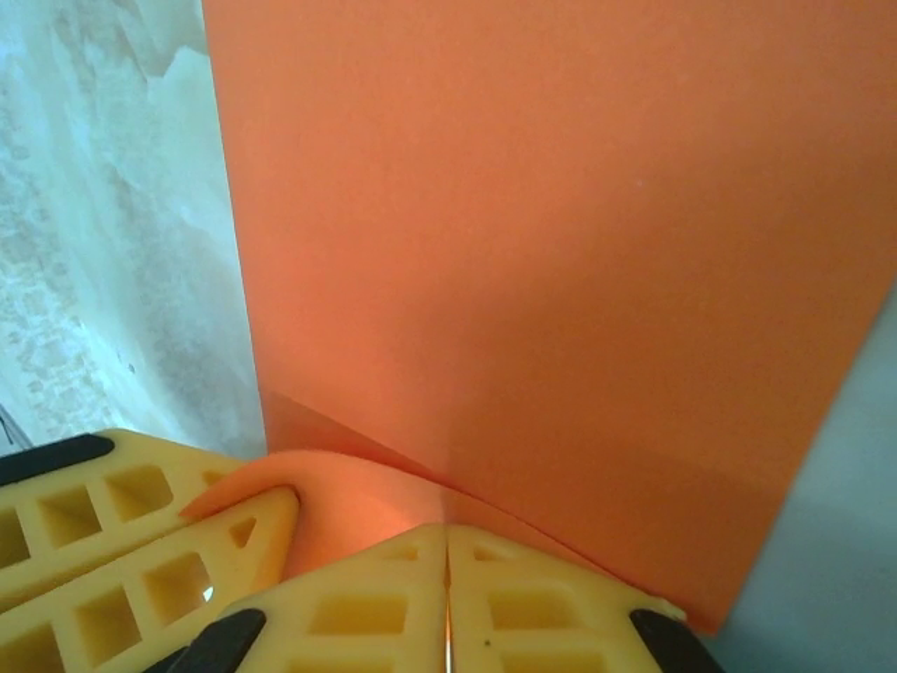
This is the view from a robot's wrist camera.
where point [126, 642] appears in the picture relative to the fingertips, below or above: Below
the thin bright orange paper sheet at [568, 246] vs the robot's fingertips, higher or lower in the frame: Higher
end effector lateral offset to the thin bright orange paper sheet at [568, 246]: Right by 1.2 centimeters
